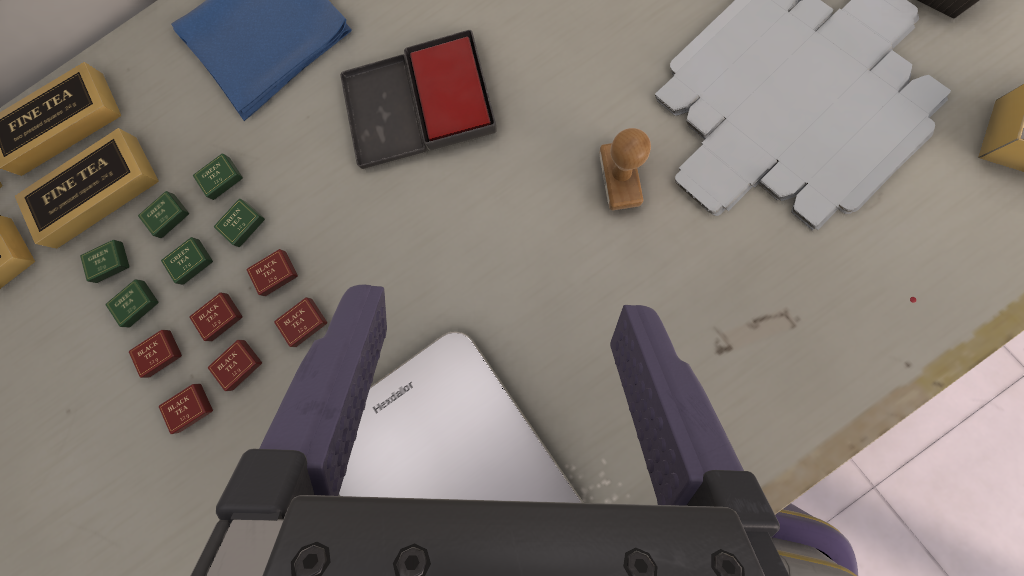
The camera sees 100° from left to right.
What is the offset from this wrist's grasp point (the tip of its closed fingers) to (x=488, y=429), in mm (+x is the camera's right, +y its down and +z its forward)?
(-18, 112, 239)

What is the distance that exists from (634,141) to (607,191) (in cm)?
6.7

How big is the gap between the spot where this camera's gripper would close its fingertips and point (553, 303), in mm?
272

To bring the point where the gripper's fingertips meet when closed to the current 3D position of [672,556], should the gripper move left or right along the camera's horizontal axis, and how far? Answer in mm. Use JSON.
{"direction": "right", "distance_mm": 25}

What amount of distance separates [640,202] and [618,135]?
2.80 inches

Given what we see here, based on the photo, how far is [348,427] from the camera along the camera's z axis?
0.09 meters

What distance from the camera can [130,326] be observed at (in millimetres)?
434

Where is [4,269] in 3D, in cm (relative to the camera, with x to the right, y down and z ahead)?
(-51.9, -1.9, 44.3)

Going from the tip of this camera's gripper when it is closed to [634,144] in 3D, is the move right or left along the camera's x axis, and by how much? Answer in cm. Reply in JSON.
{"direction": "right", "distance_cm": 9.8}

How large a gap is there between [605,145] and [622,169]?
0.05 meters

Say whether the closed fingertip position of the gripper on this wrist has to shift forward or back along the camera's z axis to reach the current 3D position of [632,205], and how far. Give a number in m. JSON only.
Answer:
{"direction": "forward", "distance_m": 0.266}

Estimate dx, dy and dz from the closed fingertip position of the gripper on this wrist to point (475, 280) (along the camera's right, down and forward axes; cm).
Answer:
(-3.2, -1.6, 28.0)

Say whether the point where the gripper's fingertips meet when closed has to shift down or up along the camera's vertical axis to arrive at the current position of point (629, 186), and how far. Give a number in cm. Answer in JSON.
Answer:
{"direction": "up", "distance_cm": 10.1}

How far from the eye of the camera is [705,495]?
0.275 feet

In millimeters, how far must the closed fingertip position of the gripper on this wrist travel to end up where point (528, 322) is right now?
270

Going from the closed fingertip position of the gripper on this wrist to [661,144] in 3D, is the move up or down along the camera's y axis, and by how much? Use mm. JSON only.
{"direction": "up", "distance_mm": 146}

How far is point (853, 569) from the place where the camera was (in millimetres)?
545

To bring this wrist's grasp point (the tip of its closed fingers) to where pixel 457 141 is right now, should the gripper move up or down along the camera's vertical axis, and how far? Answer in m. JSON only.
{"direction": "up", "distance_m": 0.154}

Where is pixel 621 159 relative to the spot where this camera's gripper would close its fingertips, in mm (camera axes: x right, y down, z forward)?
(90, -111, 215)

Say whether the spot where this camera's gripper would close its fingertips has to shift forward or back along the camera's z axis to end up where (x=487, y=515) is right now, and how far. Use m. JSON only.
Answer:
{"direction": "back", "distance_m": 0.066}
